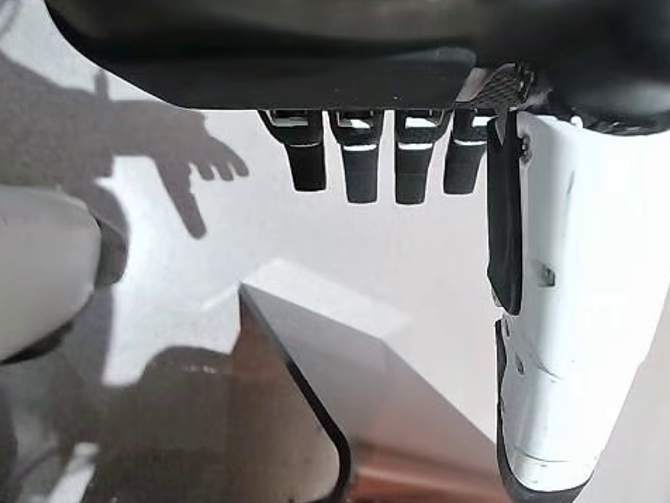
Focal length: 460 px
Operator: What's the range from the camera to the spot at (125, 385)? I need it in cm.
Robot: It's about 60.7 cm away.
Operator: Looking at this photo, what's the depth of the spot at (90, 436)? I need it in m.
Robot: It's 0.601 m away.
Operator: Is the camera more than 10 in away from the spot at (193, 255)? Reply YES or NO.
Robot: YES
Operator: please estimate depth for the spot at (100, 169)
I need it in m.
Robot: 0.559 m or so.
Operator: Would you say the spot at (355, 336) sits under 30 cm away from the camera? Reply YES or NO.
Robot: NO
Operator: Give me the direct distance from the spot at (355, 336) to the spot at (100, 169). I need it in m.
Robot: I'd say 0.395 m.
